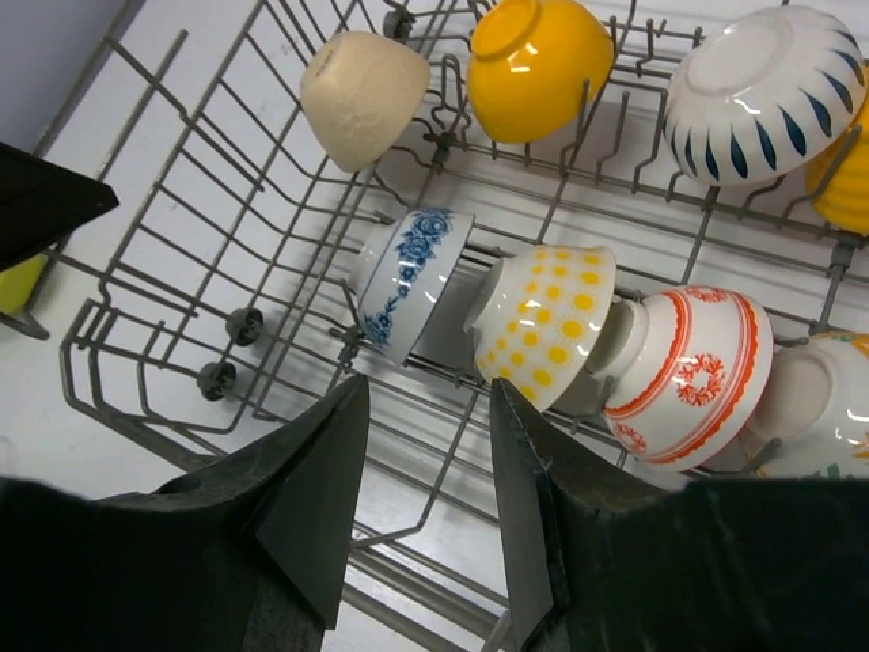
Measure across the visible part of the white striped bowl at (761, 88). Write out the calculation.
True size: about 9.3 cm
Opposite edges: (724, 29), (802, 164)
Size in pixels = sqrt((802 - 724)^2 + (164 - 29)^2) = 156 px
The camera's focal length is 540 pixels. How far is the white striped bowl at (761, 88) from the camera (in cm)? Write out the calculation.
Depth = focal length * true size / size in pixels = 540 * 9.3 / 156 = 32.2 cm
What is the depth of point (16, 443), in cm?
50.9
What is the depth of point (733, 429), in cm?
26.2
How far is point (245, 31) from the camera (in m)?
0.38
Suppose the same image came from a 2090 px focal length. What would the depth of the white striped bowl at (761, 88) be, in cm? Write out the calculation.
Depth = focal length * true size / size in pixels = 2090 * 9.3 / 156 = 124.6 cm
